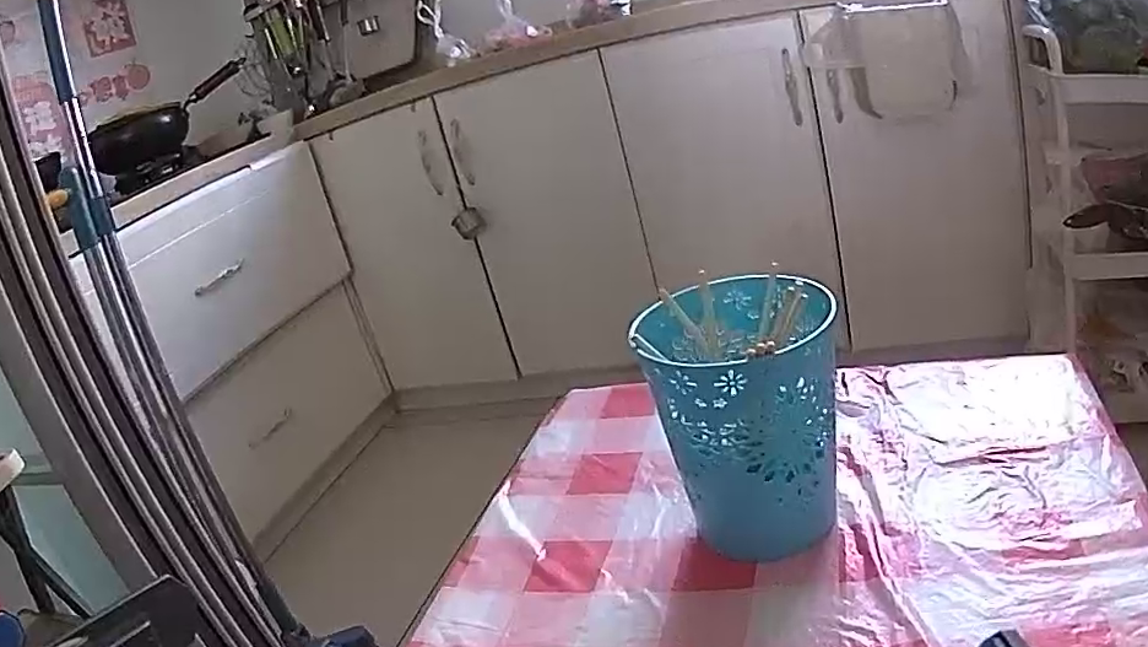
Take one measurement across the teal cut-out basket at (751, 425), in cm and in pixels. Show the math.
Physical span ≈ 19.4 cm
Edges: (731, 557), (734, 277)
Span in the image = √((734 − 731)² + (557 − 277)²) = 280 px
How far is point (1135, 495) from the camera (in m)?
0.45
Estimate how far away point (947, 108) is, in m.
1.07
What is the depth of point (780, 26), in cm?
116.4
